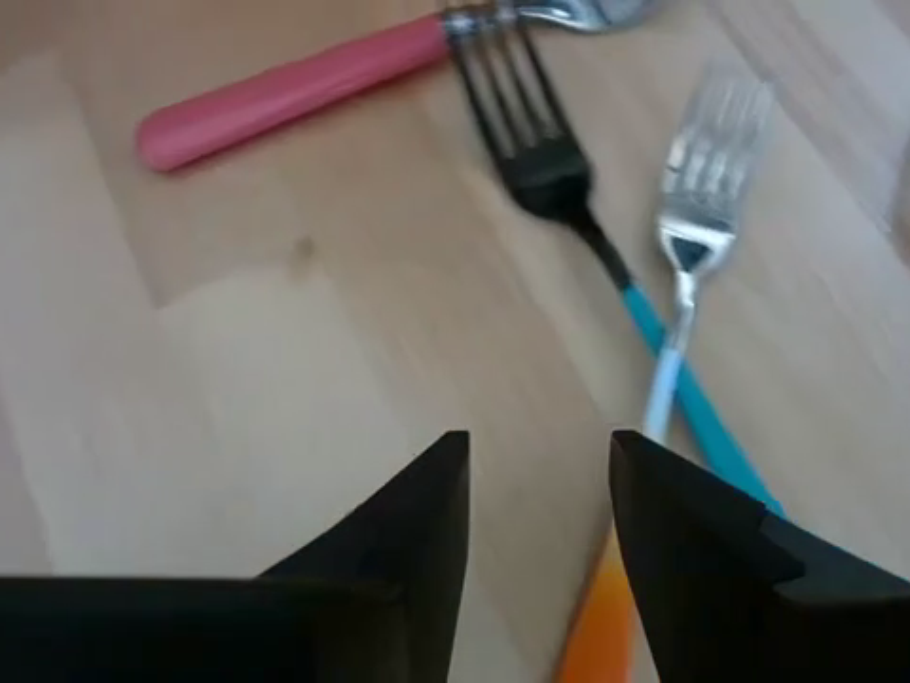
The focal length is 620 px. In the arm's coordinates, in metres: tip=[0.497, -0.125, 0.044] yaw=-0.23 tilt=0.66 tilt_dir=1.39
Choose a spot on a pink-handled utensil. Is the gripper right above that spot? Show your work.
Pink-handled utensil: at (289, 93)
Going straight down, the gripper lands at: (530, 481)
Gap right in the image ≈ -0.068 m
Gap up in the image ≈ 0.110 m
Image right, in the arm's axes = (cos(yaw), sin(yaw)) = (cos(-0.23), sin(-0.23)) = (0.974, -0.228)
Image up, in the arm's axes = (-sin(yaw), cos(yaw)) = (0.228, 0.974)
Move = gap right × image right + gap up × image up = -0.068 × (0.974, -0.228) + 0.110 × (0.228, 0.974) = (-0.041, 0.123) m
Goal = tip + move = (0.497, -0.125) + (-0.041, 0.123) = (0.456, -0.002) m
Distance to move = √((-0.041)² + 0.123²) = 0.130 m
Lined up (within 0.02 m)? 0.130 ≥ 0.02, so no
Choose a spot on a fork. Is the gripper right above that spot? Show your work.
Fork: at (687, 247)
Going straight down, the gripper lands at: (530, 481)
Gap right in the image ≈ 0.044 m
Gap up in the image ≈ 0.062 m
Image right, in the arm's axes = (cos(yaw), sin(yaw)) = (cos(-0.23), sin(-0.23)) = (0.974, -0.228)
Image up, in the arm's axes = (-sin(yaw), cos(yaw)) = (0.228, 0.974)
Move = gap right × image right + gap up × image up = 0.044 × (0.974, -0.228) + 0.062 × (0.228, 0.974) = (0.057, 0.050) m
Goal = tip + move = (0.497, -0.125) + (0.057, 0.050) = (0.554, -0.075) m
Distance to move = √(0.057² + 0.050²) = 0.076 m
Lined up (within 0.02 m)? 0.076 ≥ 0.02, so no
